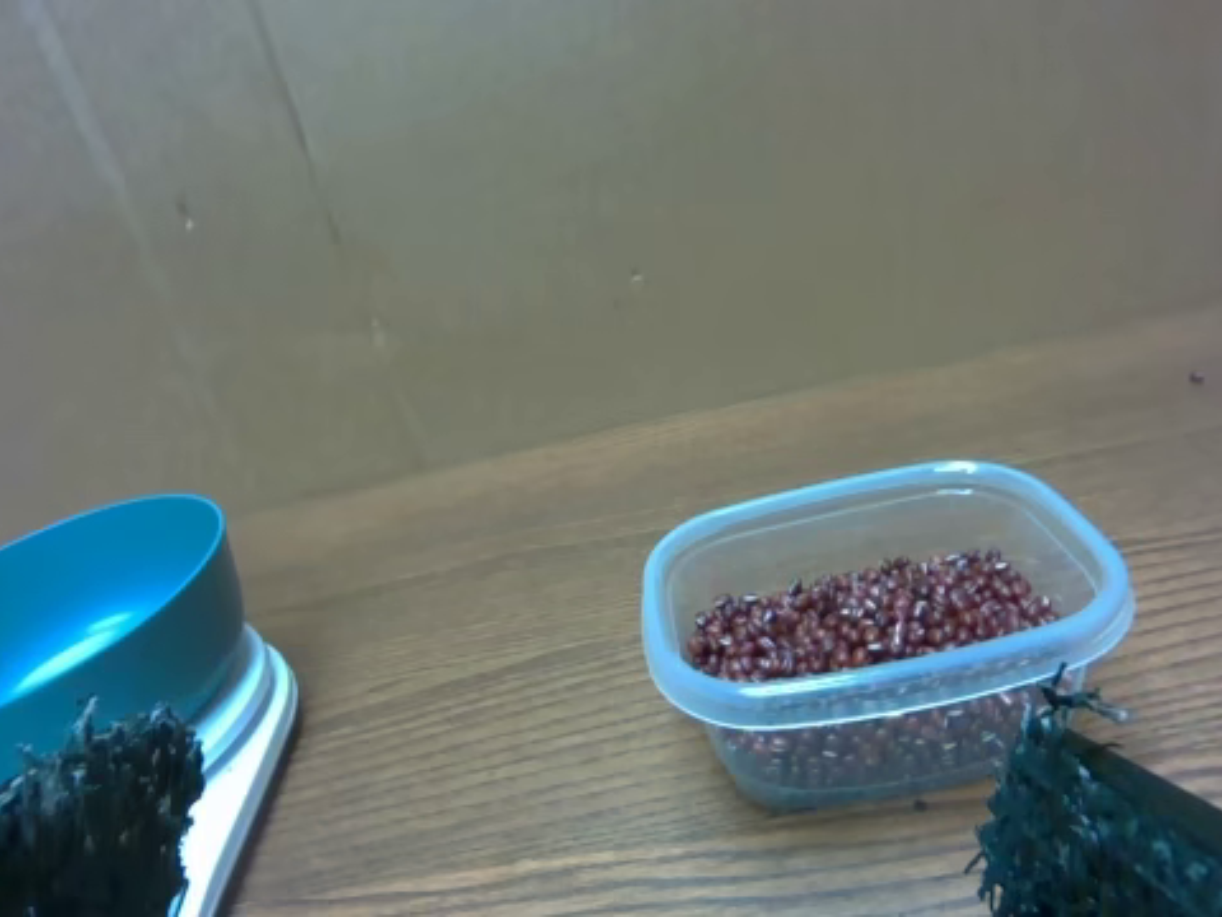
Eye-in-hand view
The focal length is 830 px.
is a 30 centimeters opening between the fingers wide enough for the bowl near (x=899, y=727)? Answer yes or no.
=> Yes
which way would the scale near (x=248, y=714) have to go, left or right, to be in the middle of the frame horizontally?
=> Right
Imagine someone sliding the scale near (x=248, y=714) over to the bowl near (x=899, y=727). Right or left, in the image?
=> Right
